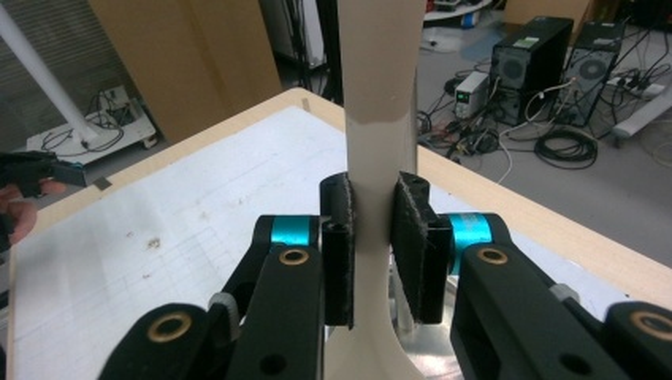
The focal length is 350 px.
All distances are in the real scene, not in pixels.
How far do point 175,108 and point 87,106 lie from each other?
0.764 metres

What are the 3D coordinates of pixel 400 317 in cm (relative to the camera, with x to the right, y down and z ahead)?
(5.6, 11.1, 29.9)

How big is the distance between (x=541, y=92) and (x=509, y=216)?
1.314 meters

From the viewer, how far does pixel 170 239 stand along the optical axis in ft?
1.528

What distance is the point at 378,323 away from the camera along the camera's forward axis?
0.395 ft

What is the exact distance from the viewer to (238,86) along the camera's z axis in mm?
1982

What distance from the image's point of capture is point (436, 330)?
1.010ft

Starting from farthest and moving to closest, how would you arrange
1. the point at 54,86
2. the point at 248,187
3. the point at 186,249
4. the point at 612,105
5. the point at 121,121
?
the point at 121,121 > the point at 54,86 > the point at 612,105 > the point at 248,187 > the point at 186,249

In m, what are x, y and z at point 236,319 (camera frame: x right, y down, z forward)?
(-0.019, 0.025, 0.065)

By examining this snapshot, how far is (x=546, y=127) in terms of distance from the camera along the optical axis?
1.551m

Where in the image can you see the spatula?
(379,119)

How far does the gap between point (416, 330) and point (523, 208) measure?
21.2 cm

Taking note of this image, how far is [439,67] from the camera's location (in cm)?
219.7

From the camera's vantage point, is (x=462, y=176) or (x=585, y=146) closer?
(x=462, y=176)

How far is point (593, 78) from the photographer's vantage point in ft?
4.458

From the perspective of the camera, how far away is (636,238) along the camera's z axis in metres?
1.086

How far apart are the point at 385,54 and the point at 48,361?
0.472m

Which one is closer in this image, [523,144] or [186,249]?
[186,249]
